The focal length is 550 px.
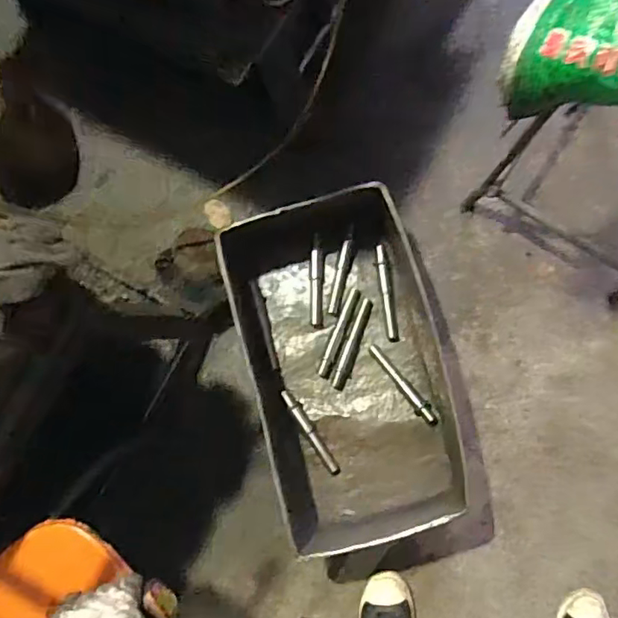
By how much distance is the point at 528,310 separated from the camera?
107.9cm

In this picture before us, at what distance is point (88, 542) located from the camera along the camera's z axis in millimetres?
693

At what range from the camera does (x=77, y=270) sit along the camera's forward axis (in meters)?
1.17

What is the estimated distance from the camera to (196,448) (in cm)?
112.8

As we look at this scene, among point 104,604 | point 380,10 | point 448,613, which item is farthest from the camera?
point 380,10

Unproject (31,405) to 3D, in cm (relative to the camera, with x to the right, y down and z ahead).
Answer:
(-35.4, 12.4, 72.2)

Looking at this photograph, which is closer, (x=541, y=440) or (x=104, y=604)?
(x=104, y=604)

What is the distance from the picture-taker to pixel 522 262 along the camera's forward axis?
1.08 meters

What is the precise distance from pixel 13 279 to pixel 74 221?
740mm

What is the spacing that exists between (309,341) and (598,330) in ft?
1.89

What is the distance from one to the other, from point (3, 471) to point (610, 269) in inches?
42.51

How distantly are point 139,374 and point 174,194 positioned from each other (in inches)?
15.46

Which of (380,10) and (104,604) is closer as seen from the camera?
(104,604)

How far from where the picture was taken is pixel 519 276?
108.0 centimetres

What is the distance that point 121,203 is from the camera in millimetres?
1217

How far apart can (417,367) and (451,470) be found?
0.21 m

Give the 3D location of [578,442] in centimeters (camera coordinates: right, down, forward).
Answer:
(53.6, 26.5, 104.7)

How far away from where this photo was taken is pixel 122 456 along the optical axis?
42.28 inches

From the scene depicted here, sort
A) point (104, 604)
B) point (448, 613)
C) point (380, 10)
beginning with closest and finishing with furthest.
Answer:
point (104, 604) → point (448, 613) → point (380, 10)

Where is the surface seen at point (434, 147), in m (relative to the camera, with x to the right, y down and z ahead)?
(0.266, -0.338, 1.160)

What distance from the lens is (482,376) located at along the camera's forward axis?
107.8 cm

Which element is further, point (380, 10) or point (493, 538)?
point (380, 10)

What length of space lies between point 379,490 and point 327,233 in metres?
0.52
